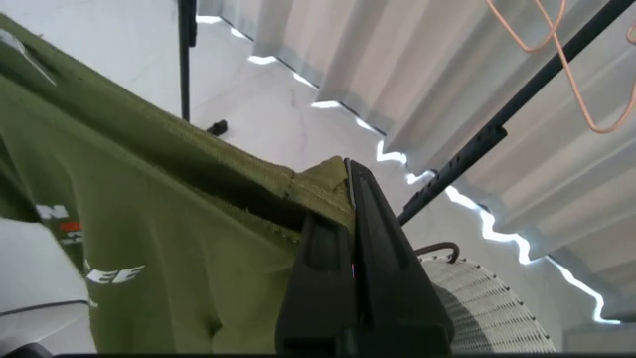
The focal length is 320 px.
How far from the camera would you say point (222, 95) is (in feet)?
4.614

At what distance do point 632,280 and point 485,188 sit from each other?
65.7 cm

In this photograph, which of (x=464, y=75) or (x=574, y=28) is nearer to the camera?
(x=574, y=28)

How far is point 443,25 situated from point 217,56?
3.351ft

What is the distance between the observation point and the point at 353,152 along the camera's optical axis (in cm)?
144.3

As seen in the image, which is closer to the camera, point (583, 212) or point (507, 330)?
point (507, 330)

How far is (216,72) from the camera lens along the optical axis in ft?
4.869

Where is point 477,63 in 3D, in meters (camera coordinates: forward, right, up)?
(1.110, 0.566, 0.404)

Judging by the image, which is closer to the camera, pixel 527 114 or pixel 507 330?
pixel 507 330

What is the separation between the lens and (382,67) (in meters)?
1.366

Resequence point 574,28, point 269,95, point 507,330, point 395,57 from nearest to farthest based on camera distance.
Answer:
point 507,330 → point 574,28 → point 395,57 → point 269,95

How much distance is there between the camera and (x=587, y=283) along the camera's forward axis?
4.540 feet

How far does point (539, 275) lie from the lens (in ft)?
4.531

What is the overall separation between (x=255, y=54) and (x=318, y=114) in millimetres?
455

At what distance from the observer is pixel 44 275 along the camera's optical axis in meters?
0.823

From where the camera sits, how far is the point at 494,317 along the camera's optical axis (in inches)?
29.77

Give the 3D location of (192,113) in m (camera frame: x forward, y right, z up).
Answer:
(1.299, -0.498, 0.264)

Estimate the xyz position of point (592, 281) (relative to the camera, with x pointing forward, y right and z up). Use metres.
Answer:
(1.366, 1.203, -0.446)

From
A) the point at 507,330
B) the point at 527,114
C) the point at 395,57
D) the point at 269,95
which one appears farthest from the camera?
the point at 269,95

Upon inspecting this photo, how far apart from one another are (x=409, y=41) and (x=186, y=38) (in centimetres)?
82.6

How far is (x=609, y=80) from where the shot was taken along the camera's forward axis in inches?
37.74

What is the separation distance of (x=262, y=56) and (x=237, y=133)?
0.542 metres

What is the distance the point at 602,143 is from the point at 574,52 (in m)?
0.855
